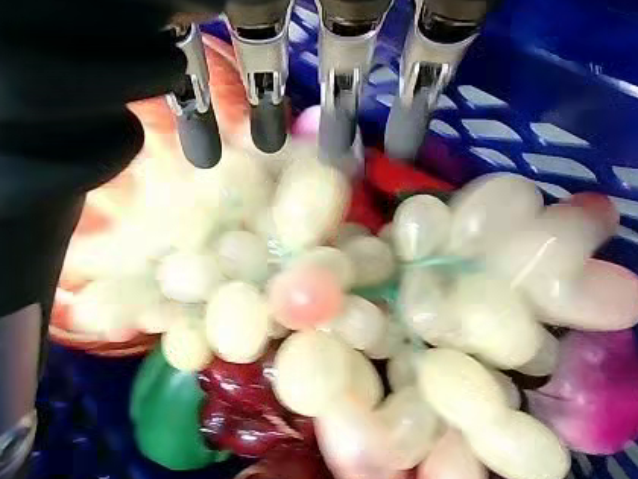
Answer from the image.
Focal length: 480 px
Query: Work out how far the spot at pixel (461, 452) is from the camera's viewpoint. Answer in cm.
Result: 16.2 centimeters
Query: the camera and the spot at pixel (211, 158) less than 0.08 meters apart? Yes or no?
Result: no
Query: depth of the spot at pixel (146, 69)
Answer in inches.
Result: 2.4 inches
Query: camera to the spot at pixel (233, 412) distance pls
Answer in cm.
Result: 22.6 centimeters
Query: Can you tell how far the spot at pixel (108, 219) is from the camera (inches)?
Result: 8.0 inches
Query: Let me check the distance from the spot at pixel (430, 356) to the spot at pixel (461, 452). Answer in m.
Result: 0.032 meters
